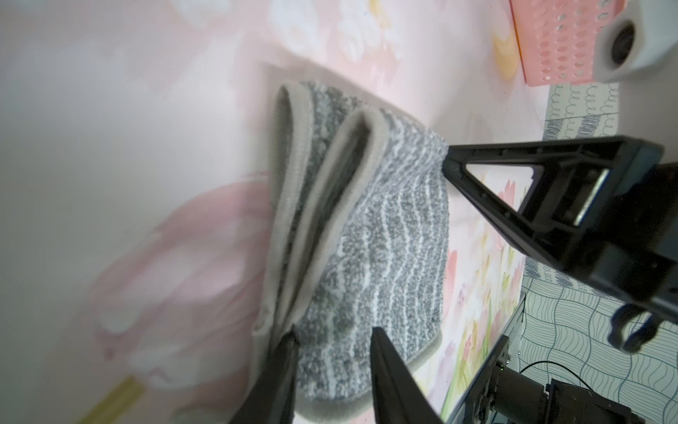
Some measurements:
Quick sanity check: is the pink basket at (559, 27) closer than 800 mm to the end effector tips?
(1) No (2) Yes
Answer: (2) Yes
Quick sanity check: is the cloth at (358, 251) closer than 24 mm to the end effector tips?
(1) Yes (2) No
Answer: (2) No
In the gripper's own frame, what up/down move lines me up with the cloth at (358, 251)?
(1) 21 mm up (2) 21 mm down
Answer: (1) 21 mm up
